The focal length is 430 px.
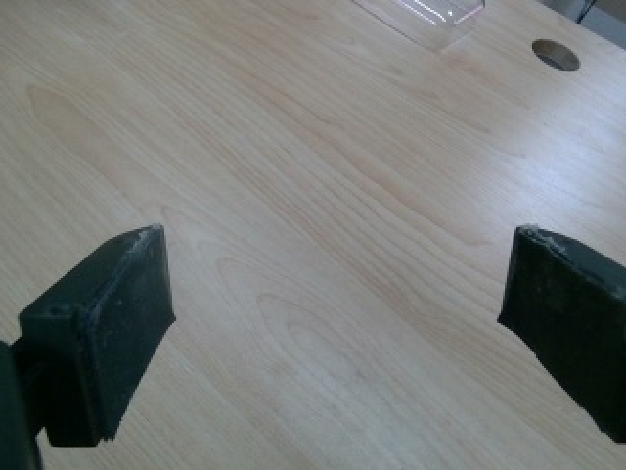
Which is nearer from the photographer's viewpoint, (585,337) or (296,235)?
(585,337)

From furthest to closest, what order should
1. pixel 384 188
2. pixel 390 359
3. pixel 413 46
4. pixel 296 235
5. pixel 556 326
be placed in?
pixel 413 46
pixel 384 188
pixel 296 235
pixel 390 359
pixel 556 326

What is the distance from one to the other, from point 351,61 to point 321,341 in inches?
9.31

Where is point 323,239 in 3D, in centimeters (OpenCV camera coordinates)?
(0.6, 0.3, 24.6)

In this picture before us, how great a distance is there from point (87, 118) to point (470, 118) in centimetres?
27.5

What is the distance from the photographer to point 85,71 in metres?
0.287

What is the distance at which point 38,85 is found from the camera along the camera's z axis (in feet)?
0.897

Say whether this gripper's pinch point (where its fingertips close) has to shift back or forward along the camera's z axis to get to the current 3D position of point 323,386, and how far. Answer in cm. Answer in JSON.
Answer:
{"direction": "forward", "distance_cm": 9.0}

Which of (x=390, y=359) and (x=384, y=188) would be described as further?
(x=384, y=188)

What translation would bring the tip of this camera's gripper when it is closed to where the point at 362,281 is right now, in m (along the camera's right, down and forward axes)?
(0.019, 0.019, 0.124)

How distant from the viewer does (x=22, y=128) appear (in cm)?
25.2

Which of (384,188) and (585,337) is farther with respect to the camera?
(384,188)

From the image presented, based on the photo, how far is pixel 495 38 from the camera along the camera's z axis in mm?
412

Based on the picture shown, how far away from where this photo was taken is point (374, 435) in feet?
0.638

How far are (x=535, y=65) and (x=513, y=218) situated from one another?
0.663 feet

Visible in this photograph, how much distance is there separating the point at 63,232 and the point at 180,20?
8.10 inches

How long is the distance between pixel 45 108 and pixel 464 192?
0.275 m

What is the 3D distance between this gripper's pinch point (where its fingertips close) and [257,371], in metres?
0.111

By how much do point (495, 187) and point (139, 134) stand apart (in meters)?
0.240

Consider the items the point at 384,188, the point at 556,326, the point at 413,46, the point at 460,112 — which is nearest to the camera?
the point at 556,326

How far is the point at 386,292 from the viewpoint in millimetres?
235

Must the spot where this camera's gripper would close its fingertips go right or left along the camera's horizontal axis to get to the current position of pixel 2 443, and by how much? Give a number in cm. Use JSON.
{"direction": "left", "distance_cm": 4.4}

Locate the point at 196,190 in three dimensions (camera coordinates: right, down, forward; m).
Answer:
(-0.068, -0.026, 0.249)

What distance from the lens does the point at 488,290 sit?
0.818 feet

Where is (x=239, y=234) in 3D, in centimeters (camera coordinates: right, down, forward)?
(-4.1, -0.1, 23.9)

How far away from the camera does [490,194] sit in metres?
0.292

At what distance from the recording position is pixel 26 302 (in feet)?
0.650
